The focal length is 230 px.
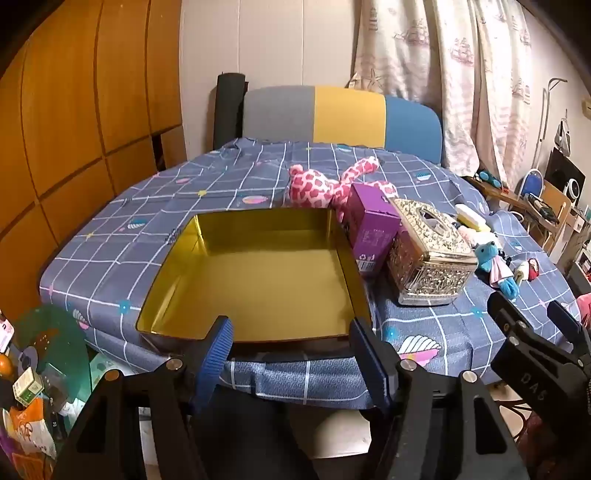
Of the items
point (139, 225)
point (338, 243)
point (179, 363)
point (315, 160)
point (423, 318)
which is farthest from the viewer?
point (315, 160)

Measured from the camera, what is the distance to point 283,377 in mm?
256

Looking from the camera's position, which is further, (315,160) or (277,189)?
(315,160)

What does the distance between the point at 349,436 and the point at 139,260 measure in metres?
0.761

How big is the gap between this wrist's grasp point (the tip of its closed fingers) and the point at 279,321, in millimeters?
172

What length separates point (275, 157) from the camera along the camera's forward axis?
856 millimetres

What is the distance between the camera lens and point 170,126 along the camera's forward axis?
1101 mm

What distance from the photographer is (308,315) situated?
0.992 ft

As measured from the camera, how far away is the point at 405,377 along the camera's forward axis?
6.8 centimetres

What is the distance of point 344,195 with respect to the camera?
1.422 ft

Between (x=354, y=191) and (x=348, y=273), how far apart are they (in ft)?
0.433

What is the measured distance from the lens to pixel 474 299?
0.307m

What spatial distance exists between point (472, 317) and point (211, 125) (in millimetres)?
1614

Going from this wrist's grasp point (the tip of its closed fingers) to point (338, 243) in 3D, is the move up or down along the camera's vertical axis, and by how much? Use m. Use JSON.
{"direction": "up", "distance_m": 0.061}

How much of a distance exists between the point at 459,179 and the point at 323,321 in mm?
967

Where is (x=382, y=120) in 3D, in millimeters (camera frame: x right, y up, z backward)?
(479, 717, -957)

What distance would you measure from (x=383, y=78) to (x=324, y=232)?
3.957 feet

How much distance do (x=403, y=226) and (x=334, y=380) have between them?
0.759ft

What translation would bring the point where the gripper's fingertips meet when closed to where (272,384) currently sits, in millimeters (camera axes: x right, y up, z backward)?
(-22, -123, -123)

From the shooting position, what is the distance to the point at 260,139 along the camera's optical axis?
3.532 ft

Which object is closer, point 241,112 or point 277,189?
point 277,189

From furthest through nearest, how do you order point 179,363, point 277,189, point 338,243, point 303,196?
1. point 277,189
2. point 303,196
3. point 338,243
4. point 179,363

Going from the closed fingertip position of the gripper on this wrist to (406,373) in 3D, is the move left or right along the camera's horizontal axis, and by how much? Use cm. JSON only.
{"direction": "right", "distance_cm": 4.3}

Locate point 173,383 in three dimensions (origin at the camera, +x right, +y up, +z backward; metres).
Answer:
(-0.041, -0.044, -0.063)

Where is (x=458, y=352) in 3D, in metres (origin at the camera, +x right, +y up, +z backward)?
(0.247, -0.137, -0.244)

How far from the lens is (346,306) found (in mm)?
313
